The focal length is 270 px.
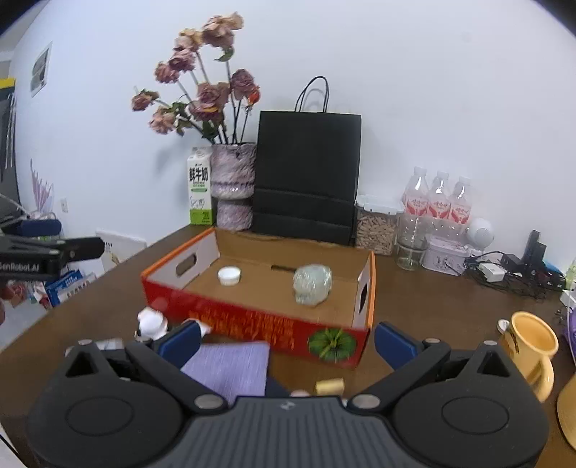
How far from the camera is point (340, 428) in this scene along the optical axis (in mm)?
47

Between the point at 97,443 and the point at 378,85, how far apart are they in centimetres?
75.8

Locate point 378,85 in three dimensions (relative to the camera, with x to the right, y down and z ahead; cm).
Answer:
(22.8, -44.7, 55.3)

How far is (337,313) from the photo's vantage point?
422 millimetres

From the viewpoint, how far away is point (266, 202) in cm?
66.5

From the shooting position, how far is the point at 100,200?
3.412 ft

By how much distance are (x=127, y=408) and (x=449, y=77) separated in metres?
0.80

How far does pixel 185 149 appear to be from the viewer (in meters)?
0.80

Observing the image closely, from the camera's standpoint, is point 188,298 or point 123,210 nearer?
point 188,298

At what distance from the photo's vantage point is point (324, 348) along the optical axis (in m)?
0.31

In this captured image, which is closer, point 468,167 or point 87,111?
point 468,167

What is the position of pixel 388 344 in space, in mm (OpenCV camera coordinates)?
(47, 40, 116)

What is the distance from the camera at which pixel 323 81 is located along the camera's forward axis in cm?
59.2

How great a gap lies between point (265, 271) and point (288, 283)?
0.06 m

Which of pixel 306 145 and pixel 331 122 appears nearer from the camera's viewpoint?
pixel 331 122

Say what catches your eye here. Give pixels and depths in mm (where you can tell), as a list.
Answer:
- brown bench [432,316]: 414 mm
- white cap [229,276]: 482 mm
- purple cloth [234,364]: 268 mm
- black paper bag [305,173]: 607 mm
- crumpled clear plastic bottle [312,284]
- milk carton [199,187]: 727 mm

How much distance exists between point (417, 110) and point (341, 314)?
0.54 m

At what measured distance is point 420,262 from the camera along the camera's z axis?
58.1cm
